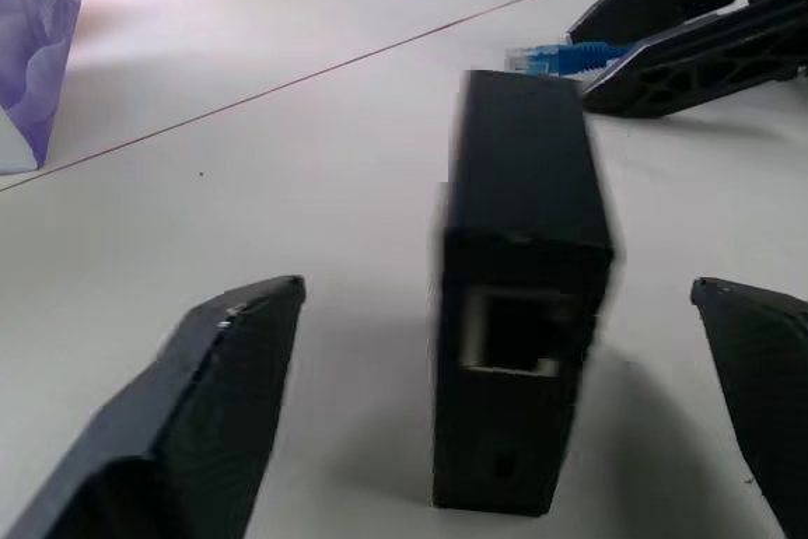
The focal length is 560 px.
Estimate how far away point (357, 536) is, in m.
0.085
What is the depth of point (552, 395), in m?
0.077
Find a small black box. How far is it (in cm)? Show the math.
Pixel: (520, 262)
Edges: (438, 286), (602, 303)
Apparent size = √((602 − 438)² + (303 − 286)²) = 165 px
Actual size ≈ 2.1 cm
Distance from the camera = focal length × actual size ÷ apparent size = 560 × 2.1 ÷ 165 = 7.1 cm
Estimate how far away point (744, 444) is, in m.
0.083
